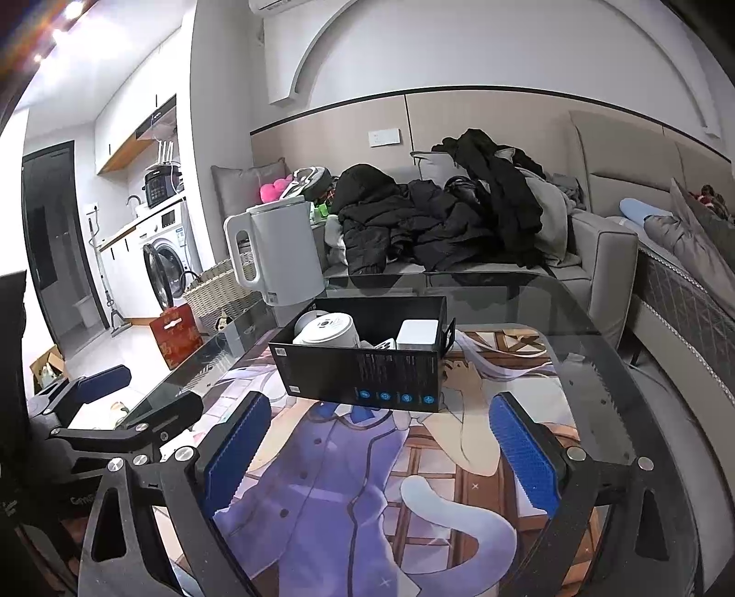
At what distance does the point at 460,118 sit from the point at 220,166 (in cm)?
136.8

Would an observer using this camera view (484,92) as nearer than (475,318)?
No

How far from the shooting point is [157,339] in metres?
1.132

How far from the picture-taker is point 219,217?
1.315m

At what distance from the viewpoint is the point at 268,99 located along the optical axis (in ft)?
4.222

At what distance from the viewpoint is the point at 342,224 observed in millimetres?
1157

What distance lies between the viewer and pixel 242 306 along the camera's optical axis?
3.781ft

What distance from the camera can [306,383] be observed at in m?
0.293

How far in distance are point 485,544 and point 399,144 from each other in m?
1.627

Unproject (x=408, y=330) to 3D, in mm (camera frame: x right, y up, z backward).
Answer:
(34, -15, -331)

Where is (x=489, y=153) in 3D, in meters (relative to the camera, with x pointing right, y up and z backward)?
(0.445, 0.671, -0.942)

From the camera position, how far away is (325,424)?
268 millimetres

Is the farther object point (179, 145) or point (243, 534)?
point (179, 145)

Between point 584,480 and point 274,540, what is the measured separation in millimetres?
211

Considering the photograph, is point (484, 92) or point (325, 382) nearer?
point (325, 382)

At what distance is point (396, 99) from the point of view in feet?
3.984

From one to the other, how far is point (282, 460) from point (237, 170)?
160.6 centimetres

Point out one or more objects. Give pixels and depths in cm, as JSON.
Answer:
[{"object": "white kettle", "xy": [276, 253], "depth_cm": 54.4}, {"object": "black open box", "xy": [363, 372], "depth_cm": 26.3}, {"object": "white square block", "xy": [416, 334], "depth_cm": 32.1}]
